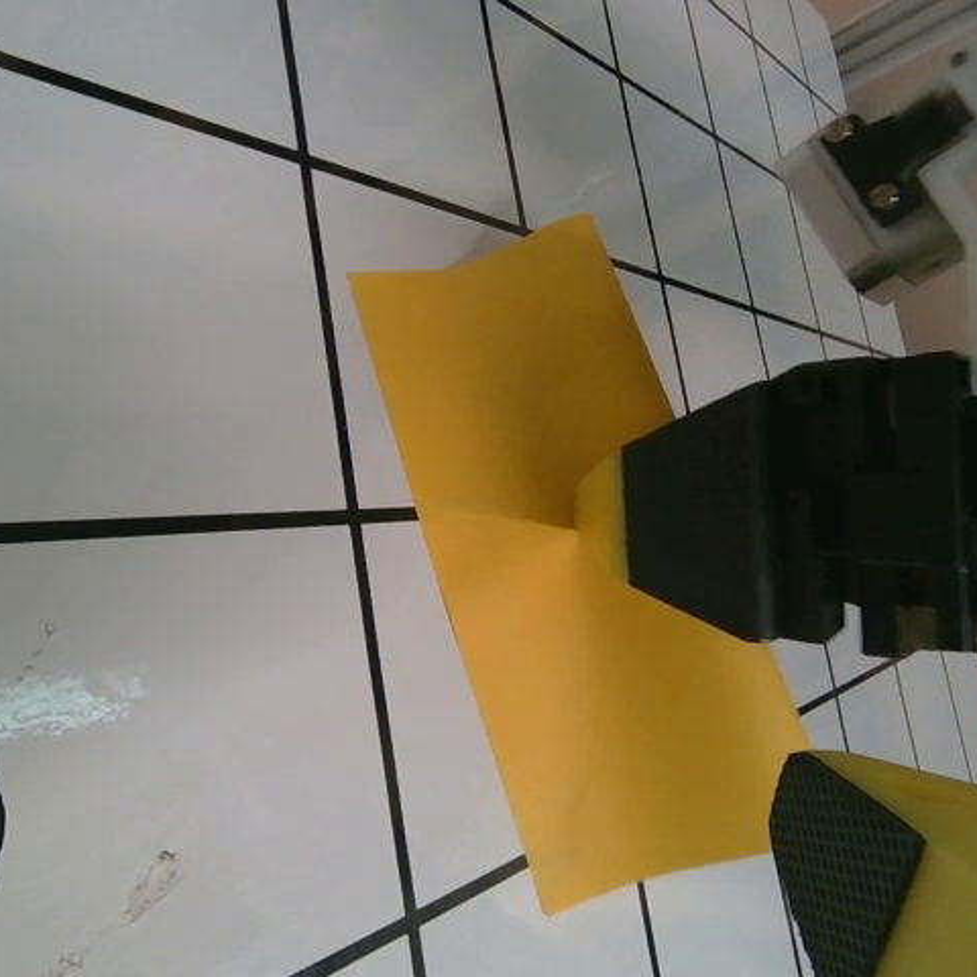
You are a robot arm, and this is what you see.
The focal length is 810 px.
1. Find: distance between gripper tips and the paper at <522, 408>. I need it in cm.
Distance is 17.9 cm.
